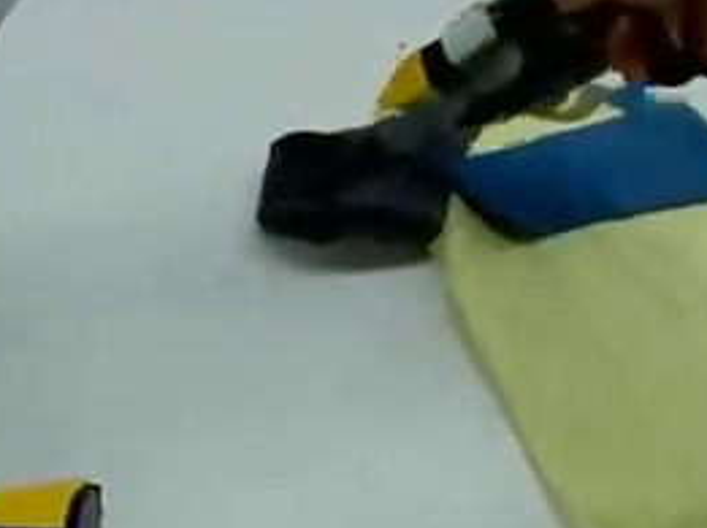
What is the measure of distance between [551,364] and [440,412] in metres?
0.068

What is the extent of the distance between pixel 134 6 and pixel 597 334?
2.100 ft

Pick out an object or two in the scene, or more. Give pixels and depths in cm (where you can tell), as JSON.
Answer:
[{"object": "yellow T-shirt", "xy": [681, 342], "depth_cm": 29.8}, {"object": "blue chest band", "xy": [613, 158]}, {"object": "white table", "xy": [153, 396], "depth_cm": 26.9}]

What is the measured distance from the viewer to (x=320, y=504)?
236 millimetres

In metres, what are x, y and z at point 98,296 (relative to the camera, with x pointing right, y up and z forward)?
(-0.149, -0.020, 0.312)

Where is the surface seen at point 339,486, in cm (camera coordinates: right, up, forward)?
(-0.7, -9.9, 24.3)

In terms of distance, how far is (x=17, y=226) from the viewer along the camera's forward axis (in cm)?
35.0

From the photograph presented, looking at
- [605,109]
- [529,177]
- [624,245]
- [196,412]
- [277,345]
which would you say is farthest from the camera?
[605,109]

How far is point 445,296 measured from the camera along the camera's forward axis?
1.059 feet

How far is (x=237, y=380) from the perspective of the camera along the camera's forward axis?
0.918 feet

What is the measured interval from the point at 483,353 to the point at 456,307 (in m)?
0.035

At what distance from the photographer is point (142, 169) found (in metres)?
0.397

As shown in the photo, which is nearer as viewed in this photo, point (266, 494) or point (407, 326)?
point (266, 494)

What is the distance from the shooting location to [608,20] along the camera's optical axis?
25.9 cm

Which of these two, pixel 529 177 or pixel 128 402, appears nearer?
pixel 128 402

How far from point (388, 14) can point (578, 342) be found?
0.473m

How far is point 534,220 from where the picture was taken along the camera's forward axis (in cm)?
36.2

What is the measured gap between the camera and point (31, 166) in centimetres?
39.7
